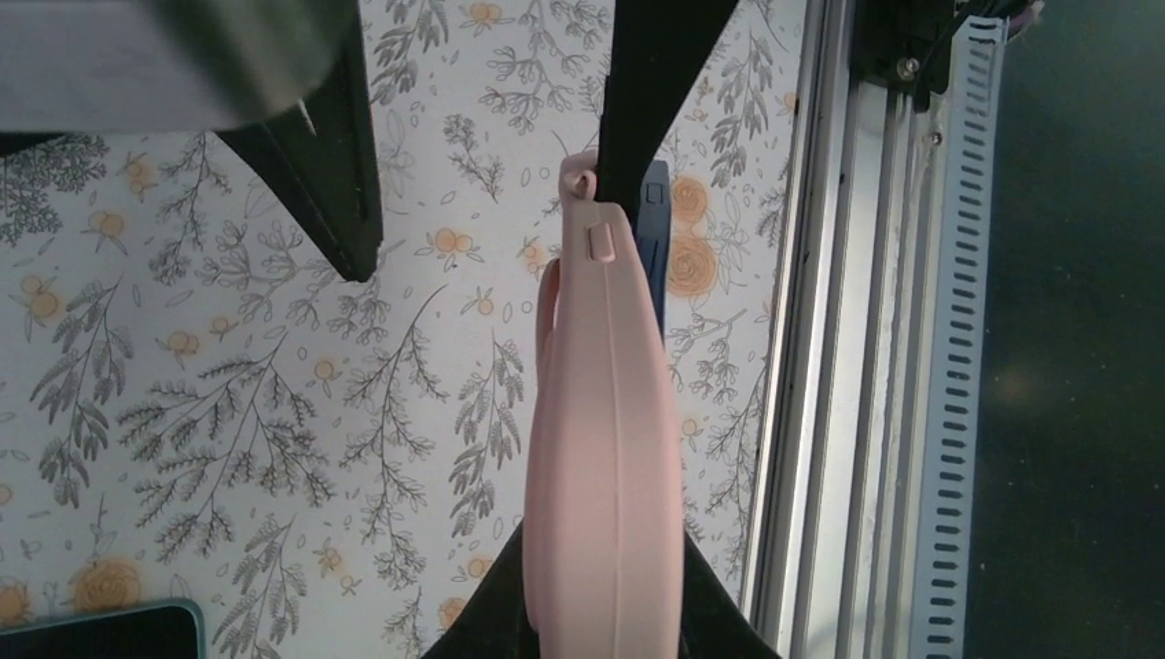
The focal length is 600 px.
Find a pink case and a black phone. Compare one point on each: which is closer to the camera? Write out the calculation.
Pink case: pixel (605, 486), depth ≈ 6.0 cm
Black phone: pixel (155, 630), depth ≈ 27.4 cm
Comparison: 6.0 < 27.4
Closer: pink case
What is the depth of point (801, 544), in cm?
35.6
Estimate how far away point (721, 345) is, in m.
0.357
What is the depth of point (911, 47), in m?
0.398
